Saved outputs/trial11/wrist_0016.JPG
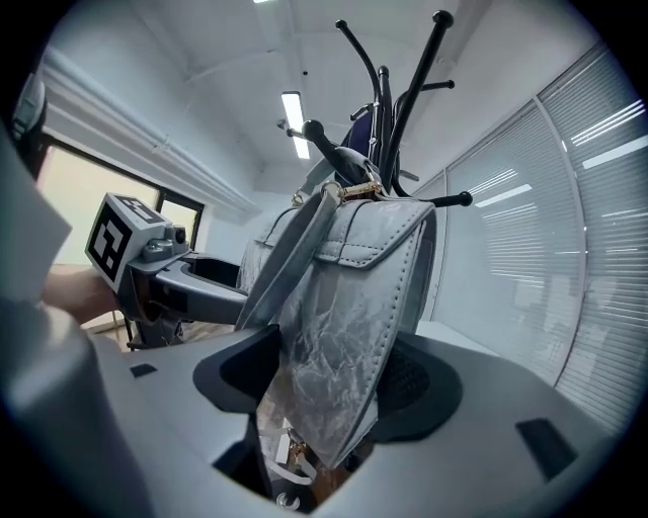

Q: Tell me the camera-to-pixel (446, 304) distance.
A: 1.08m
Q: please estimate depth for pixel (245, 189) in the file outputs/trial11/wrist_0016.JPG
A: 2.87m
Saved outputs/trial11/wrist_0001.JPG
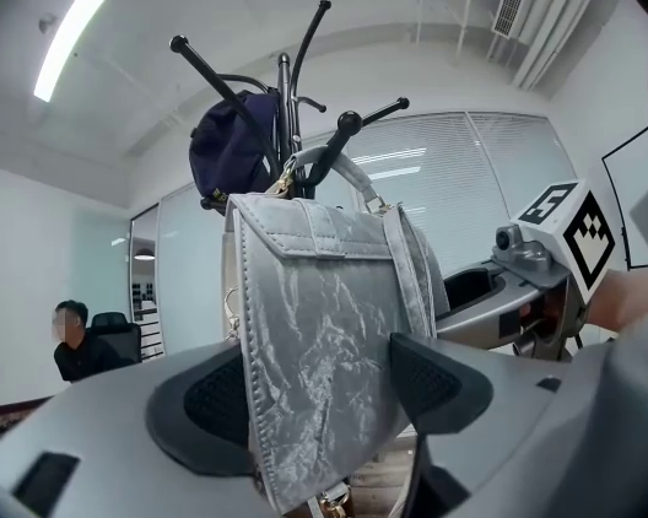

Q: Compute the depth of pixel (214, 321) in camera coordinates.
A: 1.48m
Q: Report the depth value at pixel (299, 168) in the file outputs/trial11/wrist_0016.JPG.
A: 3.13m
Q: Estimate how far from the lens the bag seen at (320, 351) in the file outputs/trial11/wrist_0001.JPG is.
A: 0.07m
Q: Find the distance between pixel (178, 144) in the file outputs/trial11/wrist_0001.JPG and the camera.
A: 1.71m
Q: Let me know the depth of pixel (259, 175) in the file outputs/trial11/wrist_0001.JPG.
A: 0.24m
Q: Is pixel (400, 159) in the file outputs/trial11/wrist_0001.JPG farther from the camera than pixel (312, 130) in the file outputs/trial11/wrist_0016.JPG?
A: Yes
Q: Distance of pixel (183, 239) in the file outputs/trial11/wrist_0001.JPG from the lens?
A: 1.62m
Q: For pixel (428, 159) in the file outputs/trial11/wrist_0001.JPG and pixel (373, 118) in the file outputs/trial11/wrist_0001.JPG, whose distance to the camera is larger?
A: Pixel (428, 159) in the file outputs/trial11/wrist_0001.JPG
